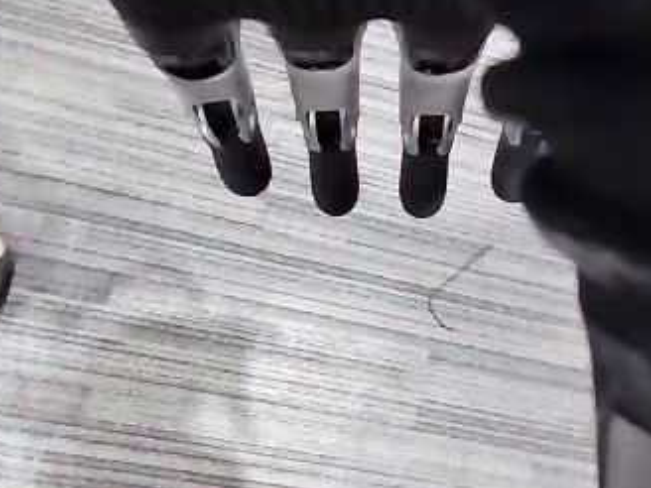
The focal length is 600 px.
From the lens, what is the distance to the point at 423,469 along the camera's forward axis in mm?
566

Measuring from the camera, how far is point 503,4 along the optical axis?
6.5cm

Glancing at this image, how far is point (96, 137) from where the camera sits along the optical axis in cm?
62.9

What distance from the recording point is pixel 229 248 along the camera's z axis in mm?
612

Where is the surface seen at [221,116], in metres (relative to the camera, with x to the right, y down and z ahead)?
(-0.024, -0.030, 0.158)

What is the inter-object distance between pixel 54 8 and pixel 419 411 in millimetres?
528

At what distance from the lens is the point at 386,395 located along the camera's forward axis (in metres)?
0.59

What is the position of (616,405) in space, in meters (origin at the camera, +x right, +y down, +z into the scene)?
(0.038, 0.021, 0.072)

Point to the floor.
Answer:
[247,367]

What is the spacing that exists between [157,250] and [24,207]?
0.12 meters

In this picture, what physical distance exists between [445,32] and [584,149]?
2.35 inches

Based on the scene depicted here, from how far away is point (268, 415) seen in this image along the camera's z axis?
1.869ft

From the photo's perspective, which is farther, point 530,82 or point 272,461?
point 272,461

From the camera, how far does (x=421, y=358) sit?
60.1 centimetres

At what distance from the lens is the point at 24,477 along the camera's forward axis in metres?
0.54

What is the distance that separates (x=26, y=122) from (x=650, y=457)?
65.3 centimetres

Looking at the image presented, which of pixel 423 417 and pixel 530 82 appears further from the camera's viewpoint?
pixel 423 417

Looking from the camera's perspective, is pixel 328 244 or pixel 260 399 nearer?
pixel 260 399
